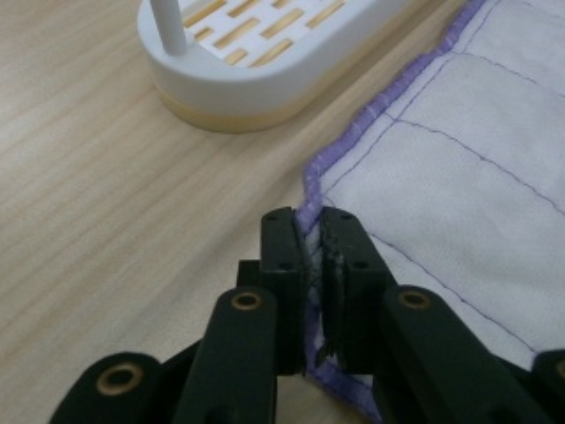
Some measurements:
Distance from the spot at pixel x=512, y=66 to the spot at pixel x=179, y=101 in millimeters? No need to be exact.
126mm
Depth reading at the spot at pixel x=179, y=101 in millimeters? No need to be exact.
130mm
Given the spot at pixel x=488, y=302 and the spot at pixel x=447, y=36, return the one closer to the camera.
the spot at pixel x=488, y=302
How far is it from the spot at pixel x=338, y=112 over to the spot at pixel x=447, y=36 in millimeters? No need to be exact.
64mm
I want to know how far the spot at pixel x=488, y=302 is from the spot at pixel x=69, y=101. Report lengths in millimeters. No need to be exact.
154mm
